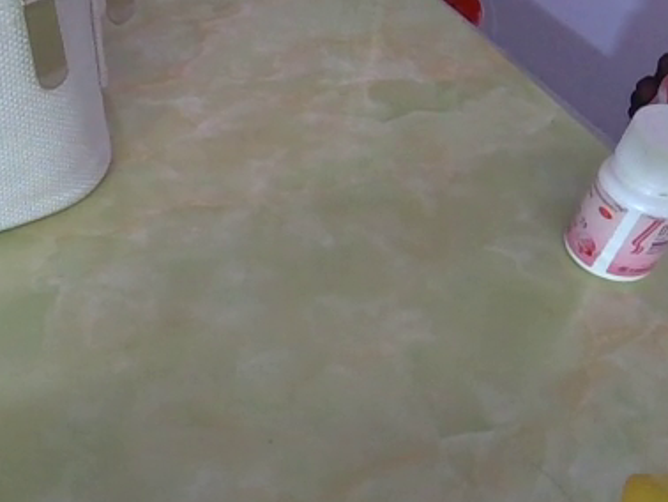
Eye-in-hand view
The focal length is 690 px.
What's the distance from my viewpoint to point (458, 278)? About 22.8 cm from the camera.
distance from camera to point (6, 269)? It's about 20.7 cm away.
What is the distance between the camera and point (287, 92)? Around 29.0 cm.
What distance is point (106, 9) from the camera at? About 21.3 cm from the camera.
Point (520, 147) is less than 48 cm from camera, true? Yes.
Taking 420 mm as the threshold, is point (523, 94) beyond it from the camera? No.
